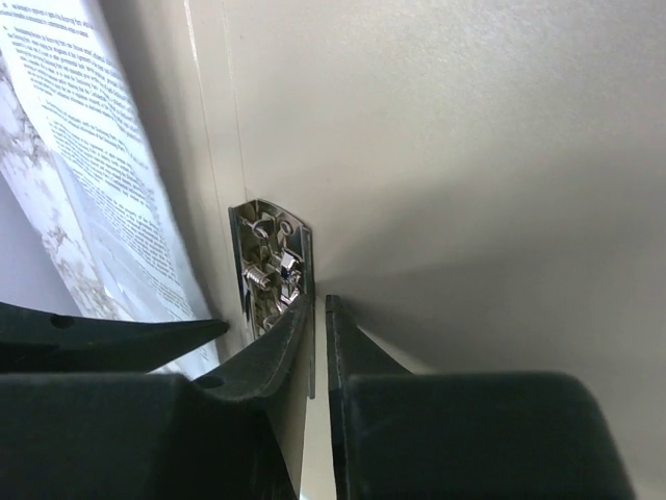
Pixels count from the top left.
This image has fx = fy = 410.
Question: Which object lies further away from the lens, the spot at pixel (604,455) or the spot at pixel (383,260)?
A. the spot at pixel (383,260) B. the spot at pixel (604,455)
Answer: A

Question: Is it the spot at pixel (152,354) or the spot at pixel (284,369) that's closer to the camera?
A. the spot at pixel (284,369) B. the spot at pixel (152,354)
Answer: A

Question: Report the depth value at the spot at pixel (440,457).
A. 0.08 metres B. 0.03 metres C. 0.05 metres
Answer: B

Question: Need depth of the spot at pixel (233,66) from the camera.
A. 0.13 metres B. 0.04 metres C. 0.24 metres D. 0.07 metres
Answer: A

